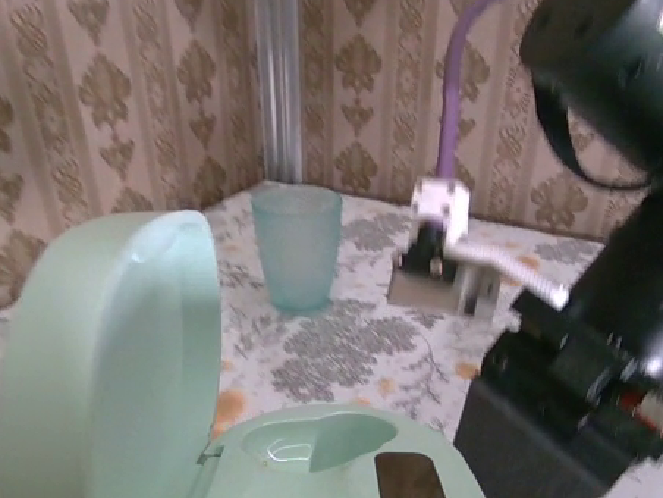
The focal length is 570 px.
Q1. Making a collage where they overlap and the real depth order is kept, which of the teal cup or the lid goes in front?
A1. the lid

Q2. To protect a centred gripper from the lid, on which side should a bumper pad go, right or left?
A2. left

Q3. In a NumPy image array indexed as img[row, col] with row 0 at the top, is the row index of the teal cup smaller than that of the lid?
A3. yes

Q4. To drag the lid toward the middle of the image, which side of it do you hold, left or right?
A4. right

